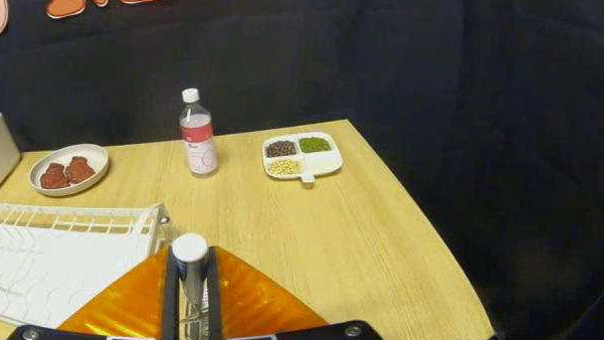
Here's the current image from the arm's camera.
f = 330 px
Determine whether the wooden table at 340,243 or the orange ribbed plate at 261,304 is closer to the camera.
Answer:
orange ribbed plate
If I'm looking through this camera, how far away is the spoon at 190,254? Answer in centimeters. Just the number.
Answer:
11.6
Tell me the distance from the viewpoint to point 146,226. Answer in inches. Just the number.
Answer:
18.3
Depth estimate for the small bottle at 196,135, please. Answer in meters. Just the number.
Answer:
0.552
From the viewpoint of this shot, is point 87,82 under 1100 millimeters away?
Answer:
Yes
